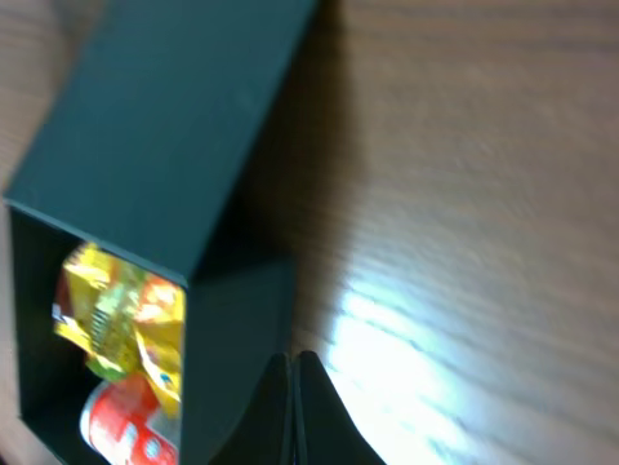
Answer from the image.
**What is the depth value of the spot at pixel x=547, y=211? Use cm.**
Approx. 17.6 cm.

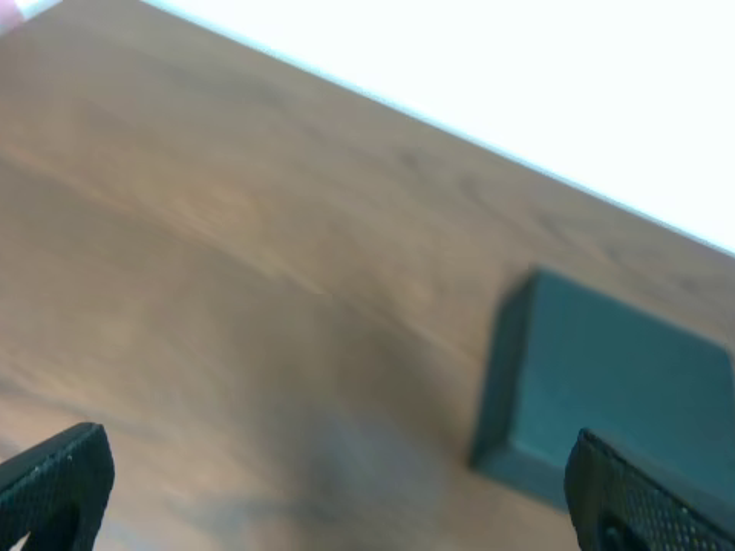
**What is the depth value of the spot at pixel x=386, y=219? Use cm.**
Approx. 57.1 cm.

